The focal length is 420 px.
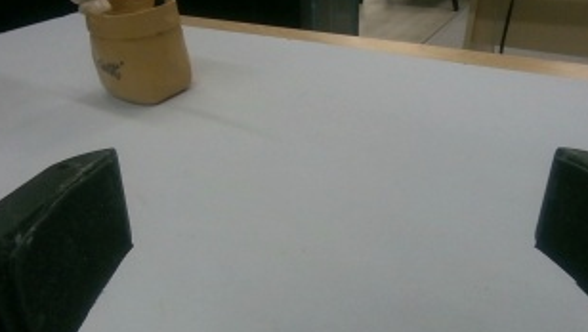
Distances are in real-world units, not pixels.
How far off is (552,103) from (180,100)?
1.005 feet

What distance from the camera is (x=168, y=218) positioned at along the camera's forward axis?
236 millimetres

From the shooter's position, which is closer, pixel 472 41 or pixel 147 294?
pixel 147 294

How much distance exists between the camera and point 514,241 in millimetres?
201

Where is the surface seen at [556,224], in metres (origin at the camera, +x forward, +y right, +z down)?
(0.085, 0.055, 0.012)

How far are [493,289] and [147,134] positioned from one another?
256 mm

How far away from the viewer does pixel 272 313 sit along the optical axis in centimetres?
17.7

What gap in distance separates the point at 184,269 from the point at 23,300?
148 millimetres

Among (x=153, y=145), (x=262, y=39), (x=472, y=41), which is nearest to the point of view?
(x=153, y=145)

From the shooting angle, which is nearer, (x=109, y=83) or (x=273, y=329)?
(x=273, y=329)

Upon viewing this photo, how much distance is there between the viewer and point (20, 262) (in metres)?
0.06

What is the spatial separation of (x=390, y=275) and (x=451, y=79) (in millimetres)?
241

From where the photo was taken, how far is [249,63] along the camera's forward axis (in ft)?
1.43

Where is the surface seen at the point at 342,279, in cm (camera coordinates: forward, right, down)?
(19.0, 2.3, 5.2)

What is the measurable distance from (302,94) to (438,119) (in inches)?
4.63

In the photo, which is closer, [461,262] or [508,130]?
[461,262]

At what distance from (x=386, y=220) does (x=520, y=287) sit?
70 millimetres

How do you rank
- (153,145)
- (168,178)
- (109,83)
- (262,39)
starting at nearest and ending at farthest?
(168,178) → (153,145) → (109,83) → (262,39)

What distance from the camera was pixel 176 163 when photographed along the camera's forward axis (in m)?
0.28

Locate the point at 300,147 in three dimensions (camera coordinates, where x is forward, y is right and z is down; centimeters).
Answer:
(29.0, 0.5, -1.3)

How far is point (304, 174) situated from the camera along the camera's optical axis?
26.3 centimetres

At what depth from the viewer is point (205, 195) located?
0.25 m

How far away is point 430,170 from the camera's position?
256 millimetres
